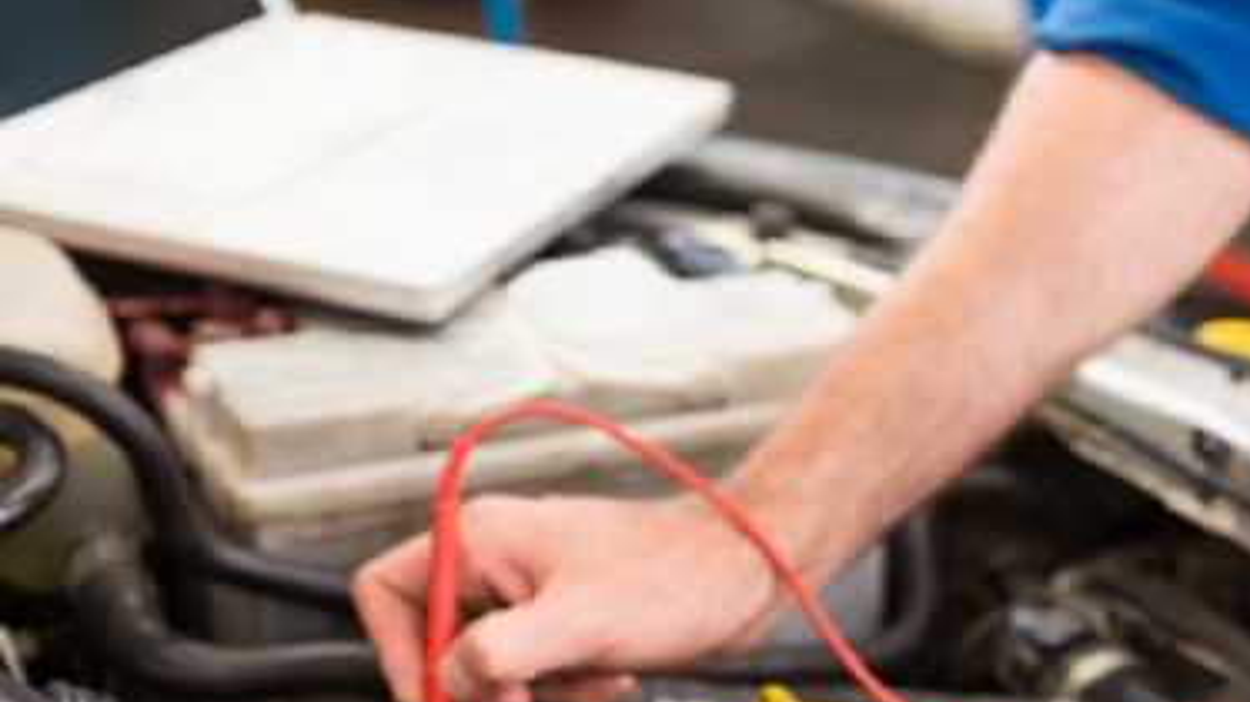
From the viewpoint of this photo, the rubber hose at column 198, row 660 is 1162 millimeters away.
